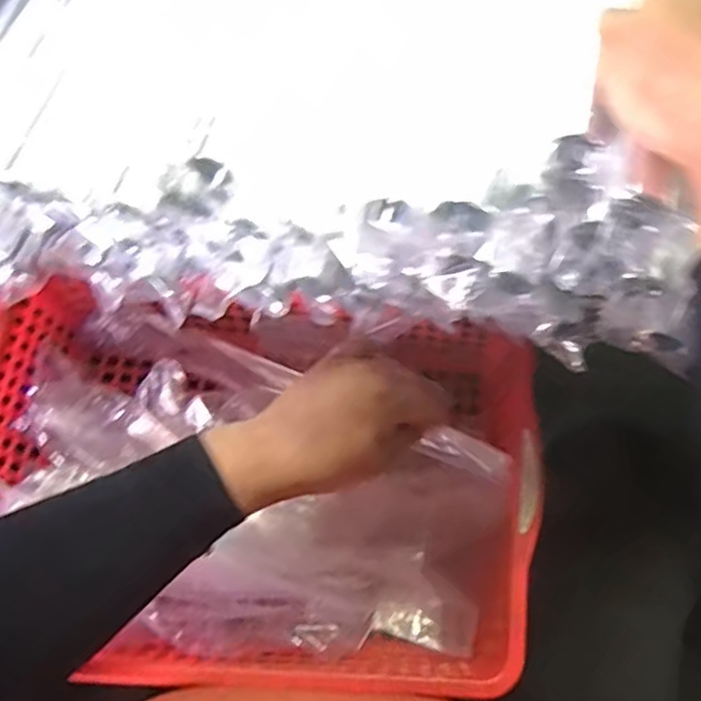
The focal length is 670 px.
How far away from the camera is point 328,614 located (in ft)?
1.524

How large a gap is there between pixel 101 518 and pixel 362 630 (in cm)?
18.7

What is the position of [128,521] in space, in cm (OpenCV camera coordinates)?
(-12.3, 9.8, 40.1)

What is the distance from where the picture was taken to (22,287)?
0.500 meters

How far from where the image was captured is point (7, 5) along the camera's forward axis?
0.508 m

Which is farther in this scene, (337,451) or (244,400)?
(244,400)

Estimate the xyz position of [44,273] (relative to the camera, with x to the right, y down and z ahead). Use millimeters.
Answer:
(-204, -51, 496)

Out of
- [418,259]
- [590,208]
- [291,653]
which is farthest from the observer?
[291,653]

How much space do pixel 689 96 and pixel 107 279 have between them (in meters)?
0.379

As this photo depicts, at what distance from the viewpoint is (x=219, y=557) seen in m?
0.478

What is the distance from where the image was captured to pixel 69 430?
0.505m

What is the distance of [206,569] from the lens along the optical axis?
1.551 feet

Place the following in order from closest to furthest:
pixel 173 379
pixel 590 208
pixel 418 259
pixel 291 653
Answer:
pixel 590 208
pixel 418 259
pixel 291 653
pixel 173 379

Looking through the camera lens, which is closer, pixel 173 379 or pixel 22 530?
pixel 22 530

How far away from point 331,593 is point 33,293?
11.54 inches

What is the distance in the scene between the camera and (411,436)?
0.417m

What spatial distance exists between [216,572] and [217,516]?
8.8 centimetres

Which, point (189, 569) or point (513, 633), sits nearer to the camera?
point (513, 633)

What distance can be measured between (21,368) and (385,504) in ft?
0.907

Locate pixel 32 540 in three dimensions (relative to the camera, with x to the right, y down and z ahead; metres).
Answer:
(-0.166, 0.102, 0.386)

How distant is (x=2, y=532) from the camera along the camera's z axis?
38.2 cm

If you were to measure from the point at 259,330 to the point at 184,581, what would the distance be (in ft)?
0.667

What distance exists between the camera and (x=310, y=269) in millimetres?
404
